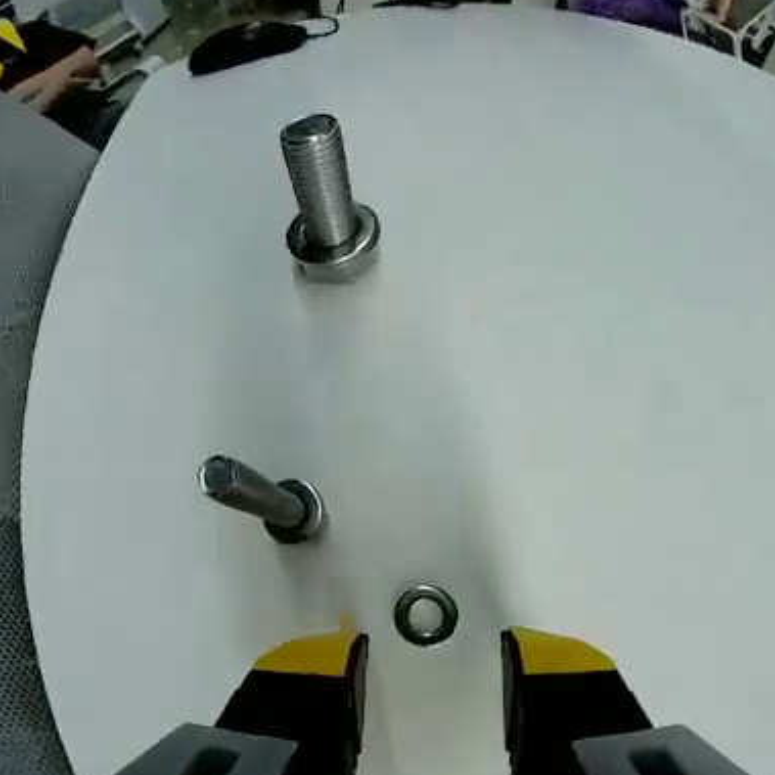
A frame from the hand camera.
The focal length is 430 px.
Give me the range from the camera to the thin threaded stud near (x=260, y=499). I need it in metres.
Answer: approx. 0.09 metres
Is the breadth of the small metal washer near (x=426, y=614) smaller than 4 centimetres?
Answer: yes
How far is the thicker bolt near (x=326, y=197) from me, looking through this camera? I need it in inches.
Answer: approx. 5 inches
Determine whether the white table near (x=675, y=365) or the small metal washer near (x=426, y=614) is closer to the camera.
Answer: the small metal washer
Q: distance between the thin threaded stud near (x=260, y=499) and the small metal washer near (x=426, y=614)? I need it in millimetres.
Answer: approx. 66 millimetres
